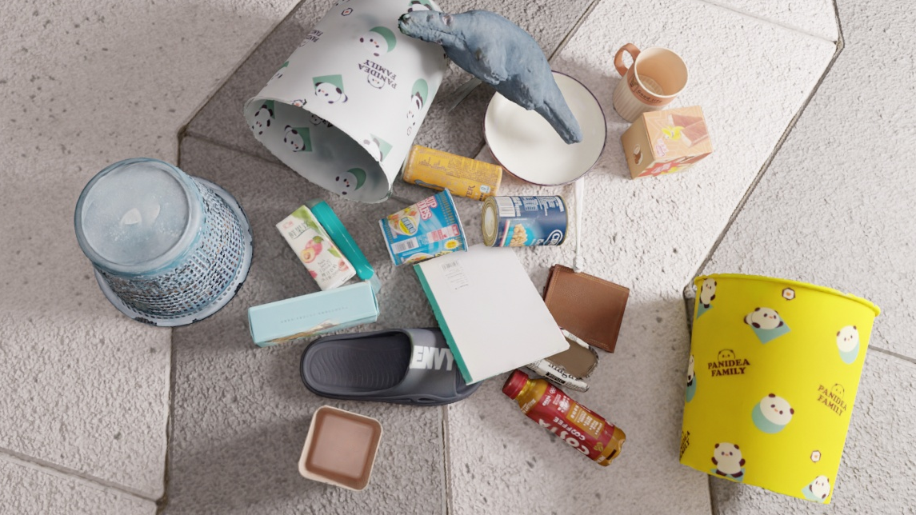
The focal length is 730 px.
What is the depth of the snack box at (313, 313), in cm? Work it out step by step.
Endpoints: (250, 330), (377, 300)
True size ≈ 18.1 cm
Size in pixels = √((377 - 250)² + (330 - 300)²) = 130 px
Distance from the camera = focal length × true size / size in pixels = 730 × 18.1 / 130 = 101.6 cm
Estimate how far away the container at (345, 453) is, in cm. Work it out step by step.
Endpoints: (350, 412), (330, 484)
True size ≈ 9.9 cm
Size in pixels = √((350 - 330)² + (484 - 412)²) = 75 px
Distance from the camera = focal length × true size / size in pixels = 730 × 9.9 / 75 = 96.4 cm
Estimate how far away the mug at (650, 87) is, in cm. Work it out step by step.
Endpoints: (631, 43), (631, 122)
True size ≈ 12.2 cm
Size in pixels = 122 - 43 = 79 px
Distance from the camera = focal length × true size / size in pixels = 730 × 12.2 / 79 = 112.7 cm
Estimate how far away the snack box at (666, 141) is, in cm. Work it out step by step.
Endpoints: (622, 148), (708, 131)
True size ≈ 13.3 cm
Size in pixels = √((708 - 622)² + (148 - 131)²) = 88 px
Distance from the camera = focal length × true size / size in pixels = 730 × 13.3 / 88 = 110.3 cm
